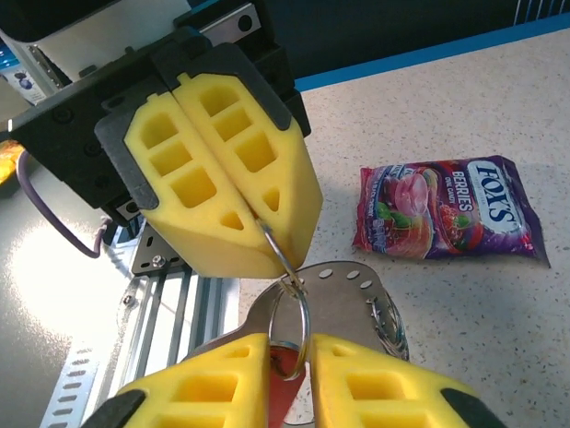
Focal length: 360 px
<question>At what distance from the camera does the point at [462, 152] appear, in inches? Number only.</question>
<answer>16.5</answer>
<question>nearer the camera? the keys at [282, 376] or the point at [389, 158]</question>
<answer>keys at [282, 376]</answer>
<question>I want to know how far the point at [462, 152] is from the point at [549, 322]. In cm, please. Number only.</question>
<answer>21.5</answer>
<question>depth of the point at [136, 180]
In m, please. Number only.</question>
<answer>0.100</answer>
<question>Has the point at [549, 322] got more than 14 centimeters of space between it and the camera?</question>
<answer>yes</answer>
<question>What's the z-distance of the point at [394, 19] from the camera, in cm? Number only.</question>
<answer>61.1</answer>
